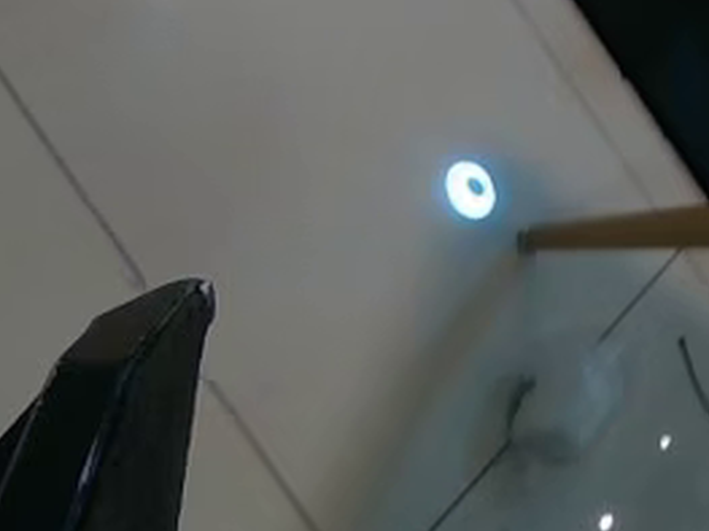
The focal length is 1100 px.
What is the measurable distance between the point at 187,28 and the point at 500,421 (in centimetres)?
43.7

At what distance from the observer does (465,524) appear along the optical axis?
0.940 metres

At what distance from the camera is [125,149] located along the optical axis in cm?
86.5

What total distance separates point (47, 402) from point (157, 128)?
815 millimetres

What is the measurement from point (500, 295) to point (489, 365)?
73 mm

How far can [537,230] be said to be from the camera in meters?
1.022

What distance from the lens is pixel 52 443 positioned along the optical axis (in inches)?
3.27

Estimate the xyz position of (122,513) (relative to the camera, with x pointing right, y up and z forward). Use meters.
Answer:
(-0.017, -0.018, 0.086)

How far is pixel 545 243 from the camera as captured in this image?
1037 mm

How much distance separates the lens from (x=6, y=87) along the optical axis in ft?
2.756

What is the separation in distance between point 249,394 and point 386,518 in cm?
15.2

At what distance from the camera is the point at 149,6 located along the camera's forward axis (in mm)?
906

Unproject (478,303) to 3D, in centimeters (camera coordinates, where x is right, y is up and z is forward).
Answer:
(11.4, -3.3, 100.6)

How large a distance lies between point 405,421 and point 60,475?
85.5 centimetres

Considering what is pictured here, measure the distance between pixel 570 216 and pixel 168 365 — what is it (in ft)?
3.451

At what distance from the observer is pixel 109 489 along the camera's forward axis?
82 millimetres

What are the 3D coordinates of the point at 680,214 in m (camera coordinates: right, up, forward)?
(0.260, 0.041, 0.857)

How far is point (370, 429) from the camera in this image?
0.906 m
